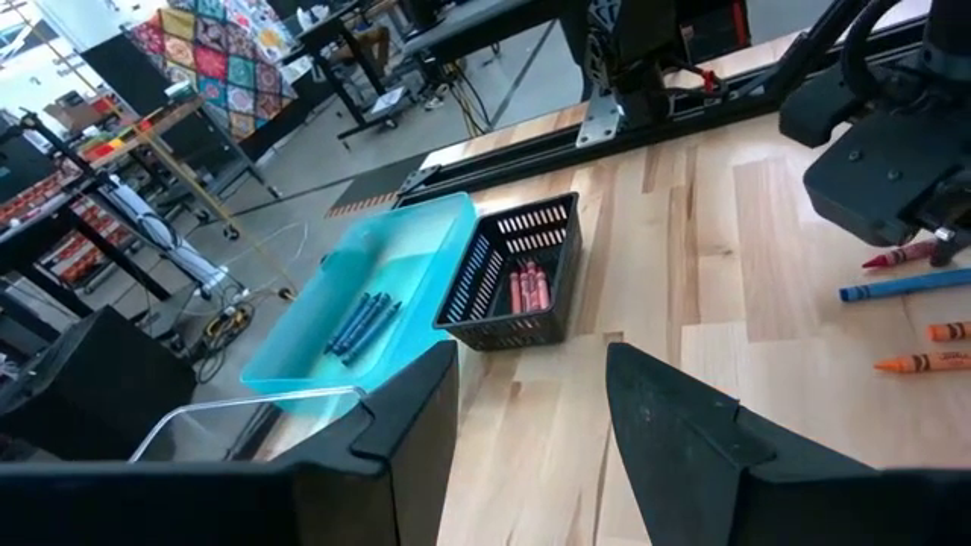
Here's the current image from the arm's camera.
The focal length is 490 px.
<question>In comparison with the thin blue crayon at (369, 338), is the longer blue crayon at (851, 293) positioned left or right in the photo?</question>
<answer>Right</answer>
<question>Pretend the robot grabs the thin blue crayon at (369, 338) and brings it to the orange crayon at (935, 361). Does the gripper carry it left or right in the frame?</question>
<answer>Right</answer>
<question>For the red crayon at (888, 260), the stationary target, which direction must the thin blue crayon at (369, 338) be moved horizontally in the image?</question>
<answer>Right</answer>
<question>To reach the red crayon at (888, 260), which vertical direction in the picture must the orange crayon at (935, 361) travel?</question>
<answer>Up</answer>
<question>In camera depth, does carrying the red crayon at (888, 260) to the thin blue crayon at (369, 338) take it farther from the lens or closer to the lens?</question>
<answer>Farther</answer>
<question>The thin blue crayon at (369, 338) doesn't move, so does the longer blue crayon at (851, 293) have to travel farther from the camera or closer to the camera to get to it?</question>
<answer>Farther</answer>
